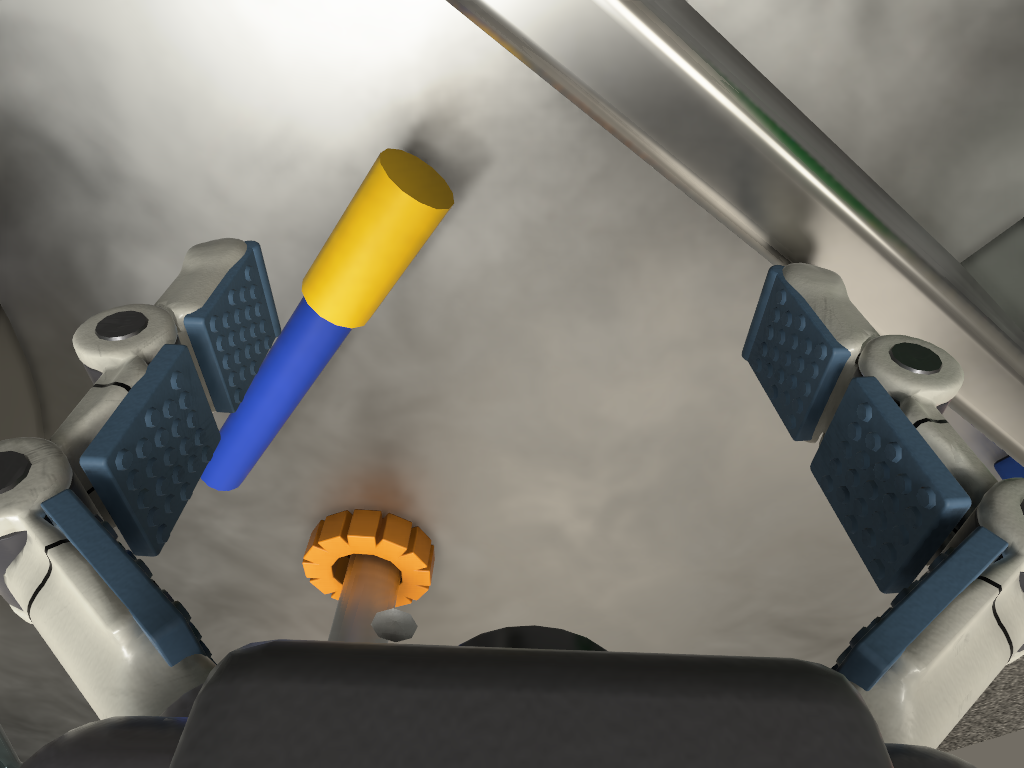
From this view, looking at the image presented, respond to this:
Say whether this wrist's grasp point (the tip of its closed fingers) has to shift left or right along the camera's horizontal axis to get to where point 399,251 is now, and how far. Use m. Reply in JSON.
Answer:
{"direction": "left", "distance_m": 0.037}

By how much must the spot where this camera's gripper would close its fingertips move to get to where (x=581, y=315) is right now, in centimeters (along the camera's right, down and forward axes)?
(2.6, -0.9, 12.6)

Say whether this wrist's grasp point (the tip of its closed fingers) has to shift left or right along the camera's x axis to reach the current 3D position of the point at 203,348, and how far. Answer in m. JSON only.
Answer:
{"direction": "left", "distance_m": 0.056}

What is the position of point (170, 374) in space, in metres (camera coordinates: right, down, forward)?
(-0.053, -0.001, 0.101)

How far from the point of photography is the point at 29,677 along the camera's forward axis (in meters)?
0.508

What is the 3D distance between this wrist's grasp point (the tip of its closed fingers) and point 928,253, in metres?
0.098

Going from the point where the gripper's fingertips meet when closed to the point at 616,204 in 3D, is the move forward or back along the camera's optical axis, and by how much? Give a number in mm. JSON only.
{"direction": "forward", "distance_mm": 94}

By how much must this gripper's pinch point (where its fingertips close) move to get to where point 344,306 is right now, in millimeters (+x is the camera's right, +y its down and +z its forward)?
(-57, -7, 76)

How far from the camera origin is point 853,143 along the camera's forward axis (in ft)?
0.707

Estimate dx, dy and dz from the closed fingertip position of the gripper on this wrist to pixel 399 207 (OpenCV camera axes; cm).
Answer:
(-3.5, -3.3, 5.2)

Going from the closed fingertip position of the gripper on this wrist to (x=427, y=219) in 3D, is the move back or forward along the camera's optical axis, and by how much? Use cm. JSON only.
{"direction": "forward", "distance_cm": 5.7}

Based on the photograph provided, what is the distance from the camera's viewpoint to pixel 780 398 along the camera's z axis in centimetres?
12.6

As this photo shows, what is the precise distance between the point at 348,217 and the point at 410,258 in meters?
0.022

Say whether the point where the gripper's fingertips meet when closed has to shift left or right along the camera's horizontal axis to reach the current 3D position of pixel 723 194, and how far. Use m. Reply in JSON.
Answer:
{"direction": "right", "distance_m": 0.038}

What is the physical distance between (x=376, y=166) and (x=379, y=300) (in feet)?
0.149

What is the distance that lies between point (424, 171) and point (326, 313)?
2.21 inches

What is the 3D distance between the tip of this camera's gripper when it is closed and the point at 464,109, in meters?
0.104

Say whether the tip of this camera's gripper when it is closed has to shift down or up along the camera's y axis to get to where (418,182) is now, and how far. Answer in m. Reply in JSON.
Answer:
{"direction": "up", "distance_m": 0.042}

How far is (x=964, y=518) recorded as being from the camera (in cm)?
9.3

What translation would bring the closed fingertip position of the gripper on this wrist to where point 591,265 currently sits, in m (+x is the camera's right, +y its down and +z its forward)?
(0.028, -0.026, 0.111)
